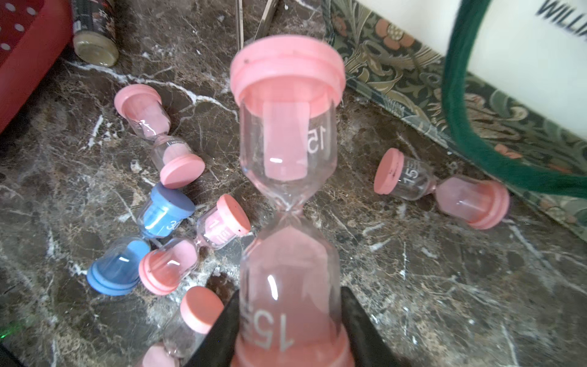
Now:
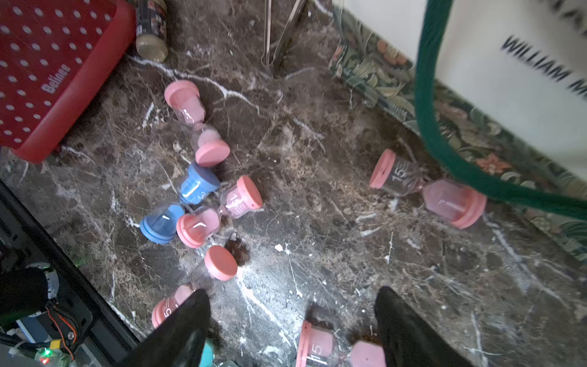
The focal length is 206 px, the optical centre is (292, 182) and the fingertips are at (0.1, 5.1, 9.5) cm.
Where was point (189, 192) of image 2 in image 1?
[154, 222]
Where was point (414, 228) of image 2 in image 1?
[428, 235]
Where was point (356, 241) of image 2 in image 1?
[365, 257]
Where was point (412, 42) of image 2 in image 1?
[423, 17]
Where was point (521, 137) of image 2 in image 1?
[554, 119]
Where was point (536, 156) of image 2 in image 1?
[569, 140]
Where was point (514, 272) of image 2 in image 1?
[537, 271]
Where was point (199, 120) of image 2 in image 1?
[163, 131]
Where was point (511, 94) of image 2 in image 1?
[549, 67]
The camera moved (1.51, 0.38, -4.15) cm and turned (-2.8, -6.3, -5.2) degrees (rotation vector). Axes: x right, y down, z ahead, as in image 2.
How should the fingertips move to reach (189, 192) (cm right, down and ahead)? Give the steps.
In image 1: (154, 222)
Lens distortion: small
With the camera's turn undone = (154, 222) rotated by (2.8, 6.3, 5.2) degrees = (183, 199)
Shift in y = 199 - 192 = 7 px, too small to triangulate
Depth ≈ 25.5 cm
Right of the camera = (x - centre x) * depth / focal length = (189 - 292) * 25.5 / 206 = -12.8 cm
Down from the camera = (y - centre y) * depth / focal length = (192 - 182) * 25.5 / 206 = 1.2 cm
From the fingertips = (right, down, depth) - fingertips = (-12.8, 1.2, 25.5) - (0.1, 5.1, 9.5) = (-12.9, -3.9, 16.0) cm
Would the fingertips close on that exact spot? no
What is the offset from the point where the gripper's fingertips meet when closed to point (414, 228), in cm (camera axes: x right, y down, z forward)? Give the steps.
In image 1: (428, 235)
Lens distortion: small
With the camera's turn undone = (428, 235) rotated by (2.8, 6.3, 5.2) degrees = (456, 242)
Shift in x = 456 - 414 = 42 px
Pixels from centre = 456 - 292 = 164 px
Depth = (focal length * move right - pixels from centre * move ahead) / shift = (206 * 1.51 - 164 * (-4.15)) / 42 = (311.06 - (-680.6)) / 42 = 991.66 / 42 = 23.6 cm
Right of the camera ≈ 14.0 cm
Down from the camera ≈ 5.0 cm
From the fingertips = (right, down, depth) - fingertips = (14.0, 5.0, 23.6) - (0.1, 5.1, 9.5) = (13.9, -0.1, 14.1) cm
Would the fingertips close on that exact spot? no
